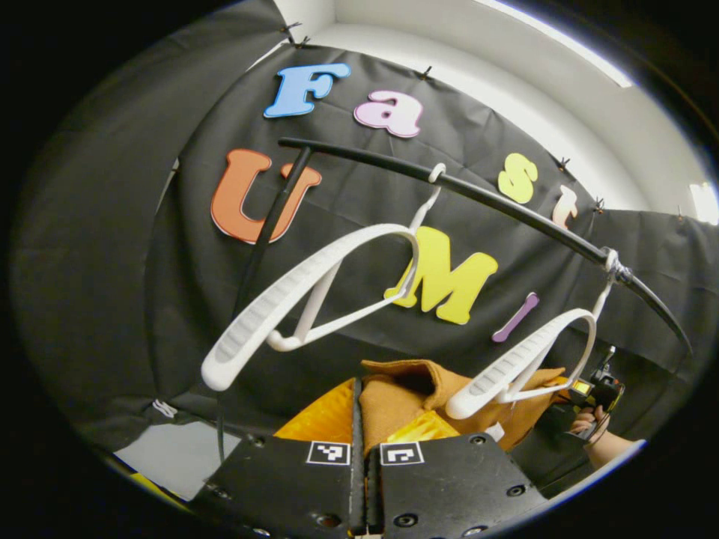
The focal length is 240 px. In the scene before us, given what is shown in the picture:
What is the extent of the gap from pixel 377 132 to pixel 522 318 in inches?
34.33

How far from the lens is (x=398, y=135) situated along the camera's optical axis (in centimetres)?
60.3

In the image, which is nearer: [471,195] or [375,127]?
[471,195]

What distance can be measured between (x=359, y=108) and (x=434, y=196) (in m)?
0.594

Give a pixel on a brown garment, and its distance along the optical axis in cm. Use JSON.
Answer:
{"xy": [407, 393], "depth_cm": 11.1}

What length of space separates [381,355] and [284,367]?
0.989 feet

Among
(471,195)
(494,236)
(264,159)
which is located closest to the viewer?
(471,195)

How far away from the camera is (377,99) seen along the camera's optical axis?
1.898 ft

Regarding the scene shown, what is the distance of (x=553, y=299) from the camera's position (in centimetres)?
68.9

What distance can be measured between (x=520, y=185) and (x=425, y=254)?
48.8 cm

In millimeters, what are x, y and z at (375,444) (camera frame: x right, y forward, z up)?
(5, 66, -73)

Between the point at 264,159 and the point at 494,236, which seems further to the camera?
the point at 494,236

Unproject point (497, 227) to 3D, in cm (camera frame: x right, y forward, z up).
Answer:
(44.7, 67.6, 15.6)

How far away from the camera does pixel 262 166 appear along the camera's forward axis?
546mm

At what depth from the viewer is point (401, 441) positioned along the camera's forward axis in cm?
6.8

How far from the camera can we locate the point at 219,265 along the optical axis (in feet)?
1.871

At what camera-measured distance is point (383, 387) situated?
0.117 meters

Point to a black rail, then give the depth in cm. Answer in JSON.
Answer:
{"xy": [489, 202], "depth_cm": 18.8}

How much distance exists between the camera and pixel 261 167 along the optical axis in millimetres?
545
